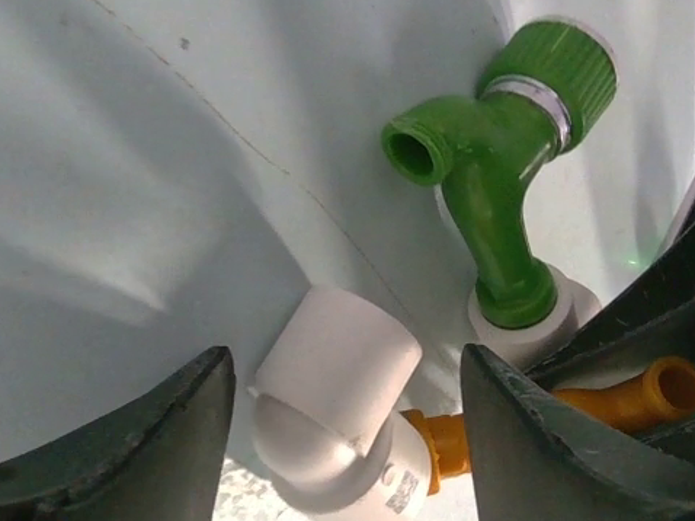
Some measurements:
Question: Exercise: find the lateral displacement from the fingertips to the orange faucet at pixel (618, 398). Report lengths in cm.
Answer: 8.6 cm to the right.

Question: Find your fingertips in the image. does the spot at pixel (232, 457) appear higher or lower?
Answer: Lower.

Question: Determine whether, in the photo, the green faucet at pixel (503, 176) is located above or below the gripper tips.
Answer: Above.

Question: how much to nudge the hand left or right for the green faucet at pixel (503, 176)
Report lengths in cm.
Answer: 4.6 cm to the right.

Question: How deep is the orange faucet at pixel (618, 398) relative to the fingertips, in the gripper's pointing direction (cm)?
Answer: 1.4 cm.

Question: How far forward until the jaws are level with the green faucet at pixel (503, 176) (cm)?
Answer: 5.4 cm.

